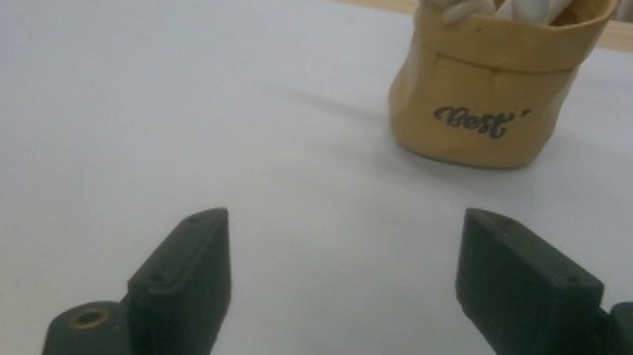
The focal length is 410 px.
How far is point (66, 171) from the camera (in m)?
0.226
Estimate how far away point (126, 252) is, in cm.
18.9
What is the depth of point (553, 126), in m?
0.194
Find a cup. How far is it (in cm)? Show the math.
Location: (487, 100)
Edge pixels: (413, 36), (569, 87)
Apparent size = √((569 - 413)² + (87 - 36)²) = 164 px
Real size ≈ 7.0 cm
Distance = focal length · real size / apparent size = 410 · 7.0 / 164 = 17.5 cm
